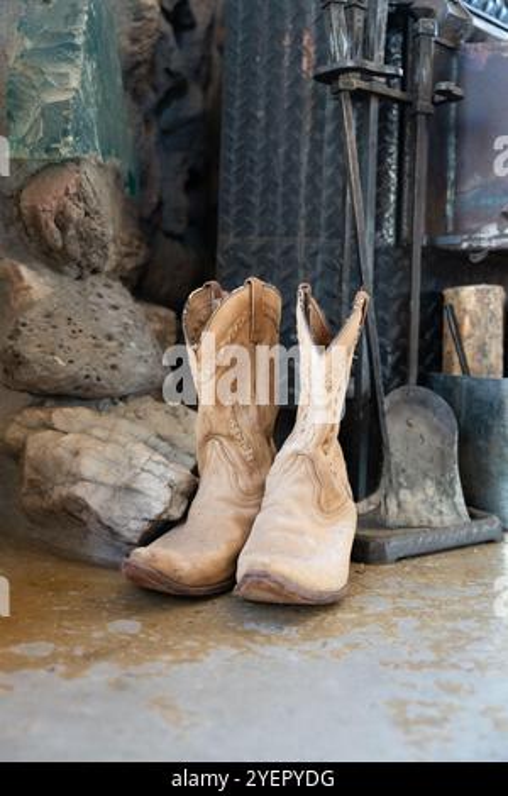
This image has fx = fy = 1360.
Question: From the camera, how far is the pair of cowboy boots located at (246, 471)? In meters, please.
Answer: About 1.418 meters.

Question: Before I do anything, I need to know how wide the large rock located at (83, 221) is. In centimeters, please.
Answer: About 16.1 centimeters.

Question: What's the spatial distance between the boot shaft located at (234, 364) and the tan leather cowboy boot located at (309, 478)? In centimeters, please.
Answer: About 16.3 centimeters.

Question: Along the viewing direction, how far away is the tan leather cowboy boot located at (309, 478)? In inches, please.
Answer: About 53.0 inches.

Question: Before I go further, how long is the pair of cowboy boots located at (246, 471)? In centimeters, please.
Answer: About 30.7 centimeters.

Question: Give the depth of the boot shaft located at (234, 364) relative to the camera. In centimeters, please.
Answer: About 143.6 centimeters.

